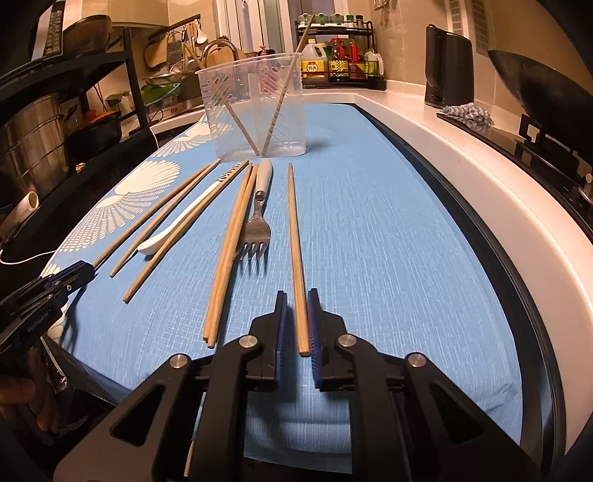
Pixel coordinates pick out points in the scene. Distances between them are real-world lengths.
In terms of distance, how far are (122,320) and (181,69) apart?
145.6 cm

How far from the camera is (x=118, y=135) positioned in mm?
602

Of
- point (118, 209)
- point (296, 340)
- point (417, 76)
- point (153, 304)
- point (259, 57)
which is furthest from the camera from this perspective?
point (417, 76)

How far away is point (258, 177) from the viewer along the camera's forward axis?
9.70 inches

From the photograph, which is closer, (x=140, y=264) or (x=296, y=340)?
(x=296, y=340)

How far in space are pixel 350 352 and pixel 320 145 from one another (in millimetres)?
328

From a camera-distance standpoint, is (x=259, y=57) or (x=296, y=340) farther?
(x=259, y=57)

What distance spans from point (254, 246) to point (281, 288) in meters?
0.046

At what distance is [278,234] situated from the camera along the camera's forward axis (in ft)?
0.592

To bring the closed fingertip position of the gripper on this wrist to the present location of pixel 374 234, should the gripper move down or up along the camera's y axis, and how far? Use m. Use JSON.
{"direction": "up", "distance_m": 0.042}

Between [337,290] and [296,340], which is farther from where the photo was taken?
[337,290]

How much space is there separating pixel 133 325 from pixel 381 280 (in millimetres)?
171

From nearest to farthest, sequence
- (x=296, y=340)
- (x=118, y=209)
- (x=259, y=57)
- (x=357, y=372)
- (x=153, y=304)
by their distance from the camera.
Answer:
(x=357, y=372), (x=296, y=340), (x=153, y=304), (x=259, y=57), (x=118, y=209)

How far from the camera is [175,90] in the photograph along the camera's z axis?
950 millimetres

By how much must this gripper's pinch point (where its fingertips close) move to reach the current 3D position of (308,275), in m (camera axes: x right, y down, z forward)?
(0.007, -0.015, 0.017)

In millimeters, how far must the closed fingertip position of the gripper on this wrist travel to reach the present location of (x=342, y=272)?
37

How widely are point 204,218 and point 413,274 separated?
0.185 m

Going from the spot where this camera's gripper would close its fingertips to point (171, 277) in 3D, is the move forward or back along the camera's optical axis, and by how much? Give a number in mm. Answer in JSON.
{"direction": "forward", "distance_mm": 22}

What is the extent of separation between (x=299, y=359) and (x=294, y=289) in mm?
46

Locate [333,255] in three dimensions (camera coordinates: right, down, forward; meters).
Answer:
(0.026, 0.009, 0.157)

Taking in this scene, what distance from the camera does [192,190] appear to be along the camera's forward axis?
266 millimetres

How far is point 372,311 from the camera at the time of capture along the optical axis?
12.1 cm

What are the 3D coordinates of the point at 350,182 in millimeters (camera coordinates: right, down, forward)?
(58, -64, 234)

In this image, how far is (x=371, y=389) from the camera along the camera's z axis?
0.055 m

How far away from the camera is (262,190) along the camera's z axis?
224 mm

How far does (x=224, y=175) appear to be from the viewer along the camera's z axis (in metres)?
0.269

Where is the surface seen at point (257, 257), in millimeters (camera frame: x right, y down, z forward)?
(-28, 11, 163)
